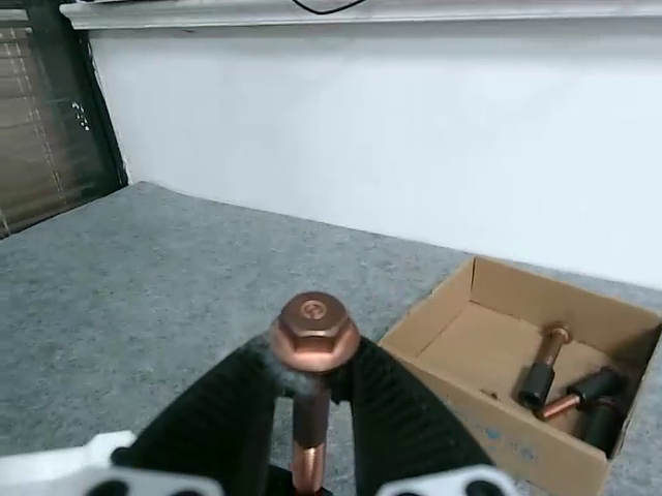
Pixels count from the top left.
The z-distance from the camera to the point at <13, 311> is 0.54 meters.
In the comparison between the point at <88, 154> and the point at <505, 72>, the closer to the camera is the point at <505, 72>.
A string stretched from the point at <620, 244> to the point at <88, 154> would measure 0.89 meters.
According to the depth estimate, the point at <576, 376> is 0.40 meters from the camera.
